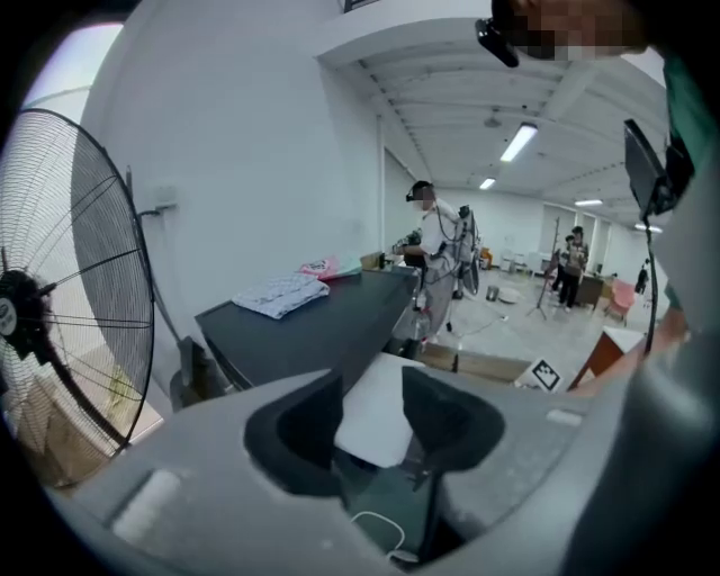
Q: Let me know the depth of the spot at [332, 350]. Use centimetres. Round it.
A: 27 cm from the camera.
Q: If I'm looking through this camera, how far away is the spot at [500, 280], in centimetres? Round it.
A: It's 369 cm away.
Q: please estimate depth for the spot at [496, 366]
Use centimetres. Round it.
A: Approximately 142 cm.
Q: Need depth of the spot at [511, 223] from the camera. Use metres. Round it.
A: It's roughly 4.05 m from the lens.
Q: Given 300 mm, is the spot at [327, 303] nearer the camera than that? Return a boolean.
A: False
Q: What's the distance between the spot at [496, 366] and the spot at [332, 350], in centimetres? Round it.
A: Roughly 197 cm in a straight line.
